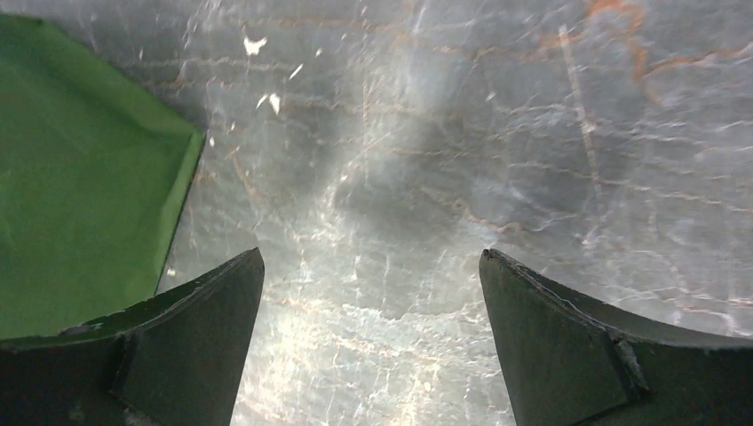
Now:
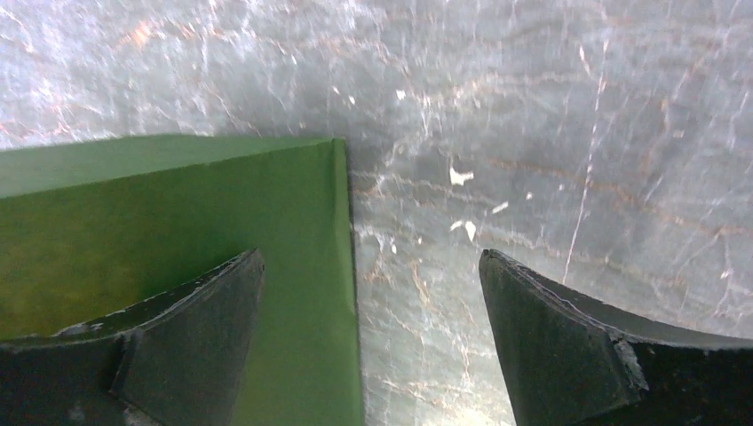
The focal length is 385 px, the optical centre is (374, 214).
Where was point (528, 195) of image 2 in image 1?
[317, 52]
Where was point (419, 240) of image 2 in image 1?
[232, 125]
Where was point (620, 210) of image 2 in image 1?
[397, 50]
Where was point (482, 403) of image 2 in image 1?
[323, 289]
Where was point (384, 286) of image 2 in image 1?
[211, 186]
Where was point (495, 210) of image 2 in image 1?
[291, 76]
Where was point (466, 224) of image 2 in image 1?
[270, 97]
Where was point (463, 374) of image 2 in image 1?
[301, 264]
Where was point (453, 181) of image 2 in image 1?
[249, 52]
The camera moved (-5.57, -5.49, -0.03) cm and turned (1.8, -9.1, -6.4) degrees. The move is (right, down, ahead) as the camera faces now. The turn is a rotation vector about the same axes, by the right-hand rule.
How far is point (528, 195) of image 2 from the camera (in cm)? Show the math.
In image 1: (317, 52)
Lens distortion: small
With the camera's turn undone = (317, 52) rotated by (-1.8, 9.1, 6.4) degrees = (396, 65)
Parallax in x = 396 − 528 = -132 px
Pixels from centre = 396 − 374 = 22 px
Depth = (focal length × move right − pixels from centre × move ahead) ÷ parallax = (385 × (-5.57) − 22 × (-0.03)) ÷ (-132) = (-2144.45 − (-0.66)) ÷ (-132) = -2143.79 ÷ (-132) = 16.2 cm
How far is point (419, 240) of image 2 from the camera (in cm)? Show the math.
In image 1: (232, 125)
Lens distortion: small
With the camera's turn undone = (232, 125) rotated by (-1.8, 9.1, 6.4) degrees = (308, 130)
Parallax in x = 308 − 419 = -111 px
Pixels from centre = 308 − 374 = -66 px
Depth = (focal length × move right − pixels from centre × move ahead) ÷ parallax = (385 × (-5.57) − (-66) × (-0.03)) ÷ (-111) = (-2144.45 − 1.98) ÷ (-111) = -2146.43 ÷ (-111) = 19.3 cm
